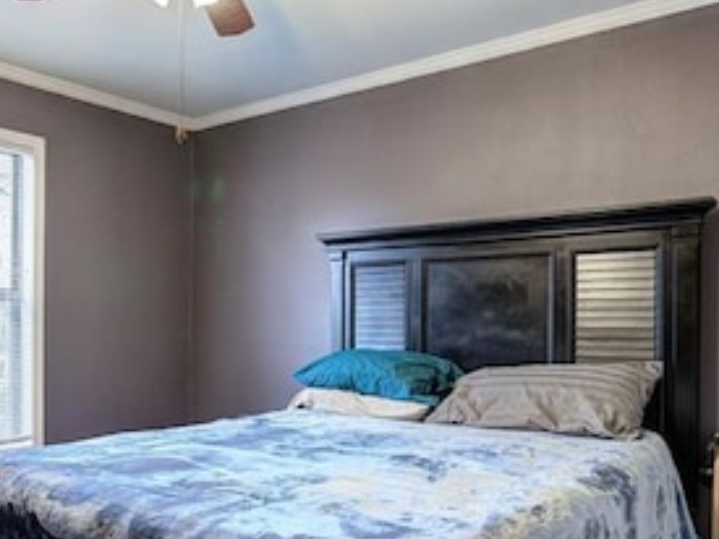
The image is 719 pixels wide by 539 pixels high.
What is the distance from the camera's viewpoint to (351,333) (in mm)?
3982

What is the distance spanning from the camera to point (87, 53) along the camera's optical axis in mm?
3553

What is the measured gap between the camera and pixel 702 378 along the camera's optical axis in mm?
3228

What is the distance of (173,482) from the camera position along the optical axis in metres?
1.92

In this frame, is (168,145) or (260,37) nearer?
(260,37)

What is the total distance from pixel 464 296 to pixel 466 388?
0.55 metres

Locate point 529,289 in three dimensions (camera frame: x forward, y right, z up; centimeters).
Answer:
(354, 72, -10)

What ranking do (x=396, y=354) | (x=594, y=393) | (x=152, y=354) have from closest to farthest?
(x=594, y=393)
(x=396, y=354)
(x=152, y=354)

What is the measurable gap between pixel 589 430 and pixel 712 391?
0.64 m

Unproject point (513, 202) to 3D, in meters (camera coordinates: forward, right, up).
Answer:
(3.74, 0.68, 0.30)

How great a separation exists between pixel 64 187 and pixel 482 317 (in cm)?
231

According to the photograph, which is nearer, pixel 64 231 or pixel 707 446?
pixel 707 446

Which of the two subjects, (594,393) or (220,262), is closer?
(594,393)

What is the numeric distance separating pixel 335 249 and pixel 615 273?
139 cm

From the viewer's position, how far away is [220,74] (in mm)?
4023

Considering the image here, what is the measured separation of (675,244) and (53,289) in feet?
9.65

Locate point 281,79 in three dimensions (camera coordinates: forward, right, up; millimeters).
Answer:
(4152, -461, 1023)

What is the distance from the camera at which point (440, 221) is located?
3.91 m

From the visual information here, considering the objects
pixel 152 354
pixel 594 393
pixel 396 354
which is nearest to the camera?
pixel 594 393

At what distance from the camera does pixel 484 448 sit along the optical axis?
2.59 meters

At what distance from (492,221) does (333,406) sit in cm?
111

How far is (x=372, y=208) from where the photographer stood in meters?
4.12

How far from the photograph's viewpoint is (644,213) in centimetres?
327
